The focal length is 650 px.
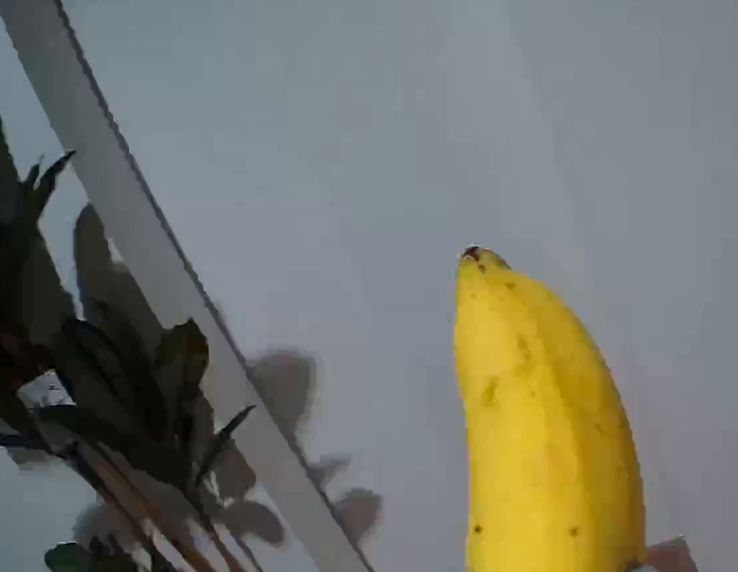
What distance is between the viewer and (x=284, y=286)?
4.713ft

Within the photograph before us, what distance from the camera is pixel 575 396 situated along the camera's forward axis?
4.49 inches

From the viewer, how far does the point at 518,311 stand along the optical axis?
124 mm

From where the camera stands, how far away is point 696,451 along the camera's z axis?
3.873ft

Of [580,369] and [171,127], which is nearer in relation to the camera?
[580,369]

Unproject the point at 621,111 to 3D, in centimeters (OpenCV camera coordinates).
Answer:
(40.4, -30.1, 104.4)

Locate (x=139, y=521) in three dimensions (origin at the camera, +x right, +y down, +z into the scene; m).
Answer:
(-0.463, 0.452, 1.304)

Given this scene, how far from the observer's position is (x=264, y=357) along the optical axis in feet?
4.892

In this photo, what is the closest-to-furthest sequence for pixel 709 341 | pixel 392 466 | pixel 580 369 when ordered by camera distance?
pixel 580 369
pixel 709 341
pixel 392 466

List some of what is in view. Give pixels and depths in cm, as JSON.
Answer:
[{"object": "yellow banana", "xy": [545, 453], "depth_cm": 10.8}]

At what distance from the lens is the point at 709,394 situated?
1.143 meters

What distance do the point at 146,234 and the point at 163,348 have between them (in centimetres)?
25.5

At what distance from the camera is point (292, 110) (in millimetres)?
1332

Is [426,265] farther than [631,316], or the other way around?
[426,265]

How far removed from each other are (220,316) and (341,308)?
0.263m

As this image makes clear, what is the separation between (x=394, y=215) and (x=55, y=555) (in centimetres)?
99.3

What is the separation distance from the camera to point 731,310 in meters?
1.092

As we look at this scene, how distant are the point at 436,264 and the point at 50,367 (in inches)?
28.86
